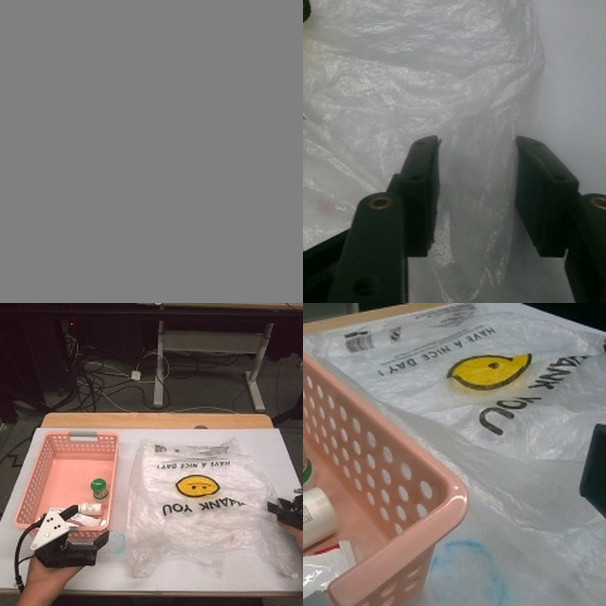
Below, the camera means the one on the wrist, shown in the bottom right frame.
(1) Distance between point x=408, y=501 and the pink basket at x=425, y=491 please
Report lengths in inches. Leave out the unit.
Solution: 0.8
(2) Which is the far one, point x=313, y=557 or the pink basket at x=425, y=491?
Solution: point x=313, y=557
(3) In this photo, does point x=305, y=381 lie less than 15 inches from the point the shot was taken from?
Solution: Yes.
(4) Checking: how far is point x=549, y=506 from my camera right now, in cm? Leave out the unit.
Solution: 23.9
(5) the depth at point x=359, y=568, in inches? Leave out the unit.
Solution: 3.7
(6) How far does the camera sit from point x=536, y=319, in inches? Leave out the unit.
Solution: 21.1
